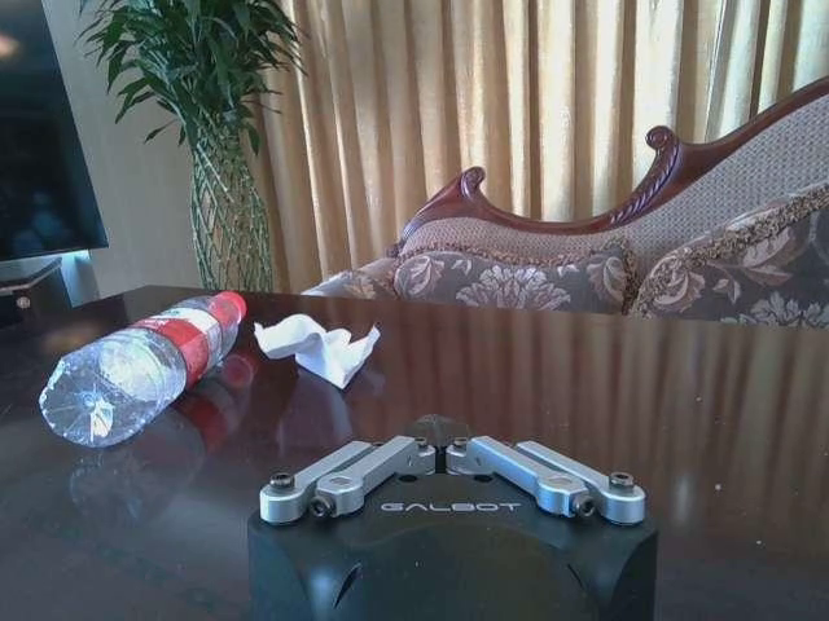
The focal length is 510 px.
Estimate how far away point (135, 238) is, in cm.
255.4
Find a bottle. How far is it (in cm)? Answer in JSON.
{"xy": [136, 368], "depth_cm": 30.9}
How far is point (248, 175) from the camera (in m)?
2.021
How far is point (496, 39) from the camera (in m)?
2.023
